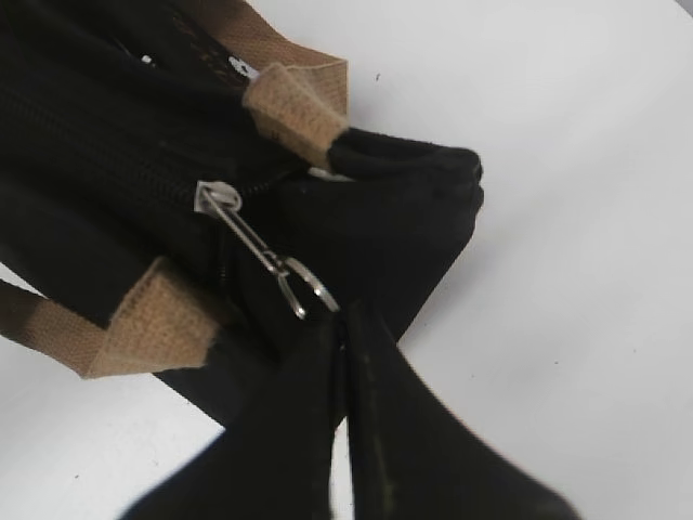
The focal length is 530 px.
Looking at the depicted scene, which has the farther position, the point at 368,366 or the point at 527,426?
the point at 527,426

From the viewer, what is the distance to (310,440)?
0.232 ft

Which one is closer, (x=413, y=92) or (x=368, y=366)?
(x=368, y=366)

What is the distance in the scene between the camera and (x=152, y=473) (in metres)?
0.30

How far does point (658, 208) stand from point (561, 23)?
0.12m

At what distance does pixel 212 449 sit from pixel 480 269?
0.25 meters

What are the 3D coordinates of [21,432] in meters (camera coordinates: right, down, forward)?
(-0.187, 0.110, 0.305)

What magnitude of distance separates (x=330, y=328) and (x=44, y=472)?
0.926 feet

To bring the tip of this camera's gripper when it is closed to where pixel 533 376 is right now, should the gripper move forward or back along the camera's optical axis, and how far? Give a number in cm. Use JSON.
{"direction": "forward", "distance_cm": 16.9}

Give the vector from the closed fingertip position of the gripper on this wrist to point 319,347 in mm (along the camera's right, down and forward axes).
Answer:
(-4, -6, -24)

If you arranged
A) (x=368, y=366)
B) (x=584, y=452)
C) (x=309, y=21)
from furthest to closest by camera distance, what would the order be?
1. (x=309, y=21)
2. (x=584, y=452)
3. (x=368, y=366)

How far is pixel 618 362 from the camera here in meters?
0.29

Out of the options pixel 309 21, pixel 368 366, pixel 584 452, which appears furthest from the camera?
pixel 309 21

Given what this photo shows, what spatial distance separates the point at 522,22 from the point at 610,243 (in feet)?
0.45

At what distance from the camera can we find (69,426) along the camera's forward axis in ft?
1.00

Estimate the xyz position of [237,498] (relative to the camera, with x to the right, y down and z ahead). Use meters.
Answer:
(-0.012, 0.028, 0.057)

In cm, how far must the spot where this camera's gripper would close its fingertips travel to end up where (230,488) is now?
6.3

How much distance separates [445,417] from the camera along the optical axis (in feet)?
0.25

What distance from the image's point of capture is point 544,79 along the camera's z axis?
30.9 cm

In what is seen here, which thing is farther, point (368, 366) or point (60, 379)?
point (60, 379)

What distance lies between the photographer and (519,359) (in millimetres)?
292

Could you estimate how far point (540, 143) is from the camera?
0.30 metres

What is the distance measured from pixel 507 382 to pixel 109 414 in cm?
22.3

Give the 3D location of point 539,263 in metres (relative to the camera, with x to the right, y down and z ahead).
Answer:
(0.106, 0.013, 0.297)

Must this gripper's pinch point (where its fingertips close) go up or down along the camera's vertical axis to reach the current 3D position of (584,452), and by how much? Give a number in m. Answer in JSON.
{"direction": "down", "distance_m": 0.087}

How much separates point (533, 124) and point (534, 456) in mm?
183

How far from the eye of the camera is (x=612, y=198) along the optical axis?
0.30 meters
